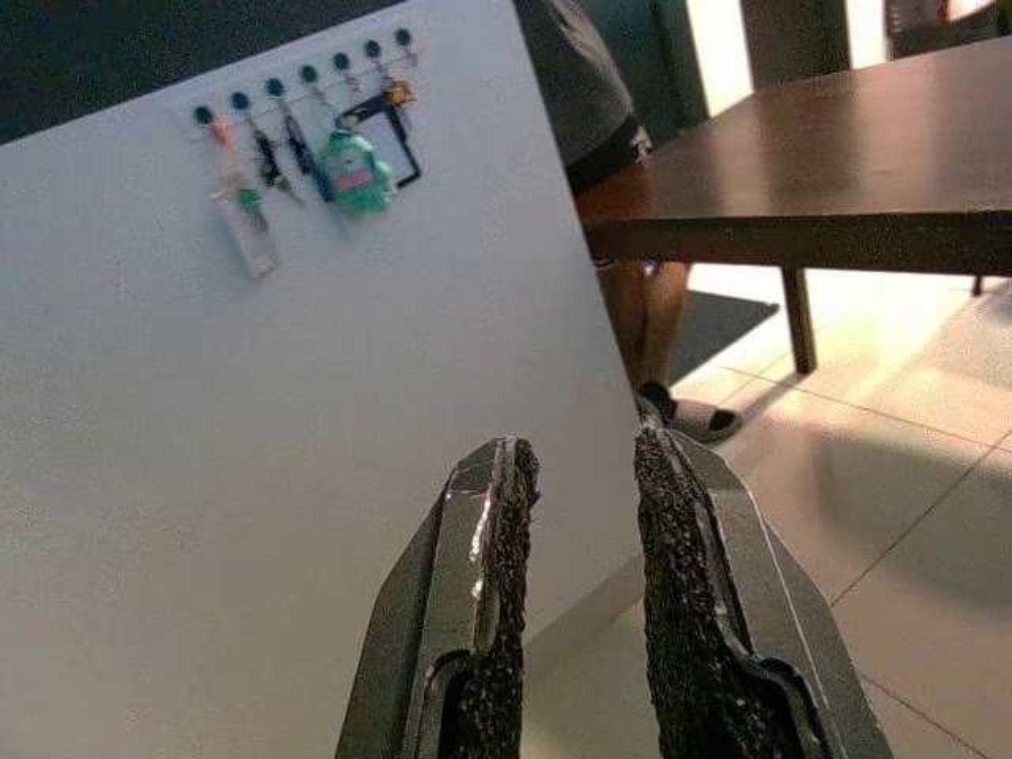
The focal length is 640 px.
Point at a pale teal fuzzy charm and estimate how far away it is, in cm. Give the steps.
Pixel: (356, 174)
Opposite edges: (341, 130), (373, 213)
Apparent span = sqrt((373 - 341)^2 + (213 - 130)^2) = 89 px
Actual span: about 9.5 cm
Depth = focal length * actual span / apparent span = 640 * 9.5 / 89 = 68.3 cm
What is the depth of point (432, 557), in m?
0.080
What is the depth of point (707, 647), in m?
0.069
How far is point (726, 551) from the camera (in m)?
0.075
